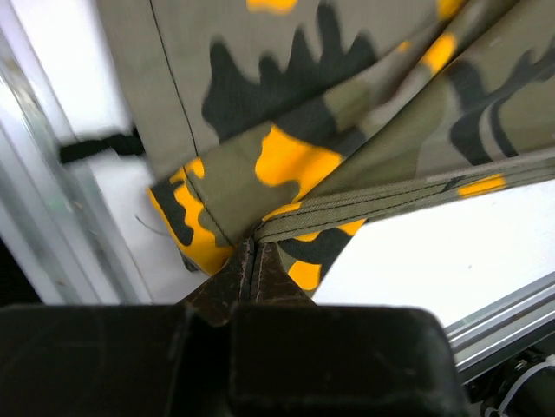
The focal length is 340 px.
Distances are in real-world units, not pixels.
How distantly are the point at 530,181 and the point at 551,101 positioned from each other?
0.171 feet

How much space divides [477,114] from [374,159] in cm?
7.5

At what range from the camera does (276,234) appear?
157 mm

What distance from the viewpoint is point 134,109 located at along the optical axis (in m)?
0.151

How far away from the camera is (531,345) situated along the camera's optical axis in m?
0.307

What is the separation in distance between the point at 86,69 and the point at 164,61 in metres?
0.033

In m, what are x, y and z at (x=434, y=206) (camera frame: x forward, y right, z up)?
(0.215, 0.104, 0.003)

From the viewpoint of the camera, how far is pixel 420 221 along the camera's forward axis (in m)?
0.226

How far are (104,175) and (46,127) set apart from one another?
0.030 m

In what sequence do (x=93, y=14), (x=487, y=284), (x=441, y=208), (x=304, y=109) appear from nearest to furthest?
(x=93, y=14) → (x=304, y=109) → (x=441, y=208) → (x=487, y=284)

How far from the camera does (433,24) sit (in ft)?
0.600

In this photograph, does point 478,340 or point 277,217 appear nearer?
point 277,217

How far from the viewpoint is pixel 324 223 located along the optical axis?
6.60 inches

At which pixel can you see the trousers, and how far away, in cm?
[347,95], 17.7 cm

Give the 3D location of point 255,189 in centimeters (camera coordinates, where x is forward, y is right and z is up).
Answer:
(17.5, -0.8, 1.1)

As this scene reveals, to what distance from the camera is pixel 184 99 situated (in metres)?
0.156

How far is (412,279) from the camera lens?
0.792 ft

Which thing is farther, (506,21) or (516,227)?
(516,227)
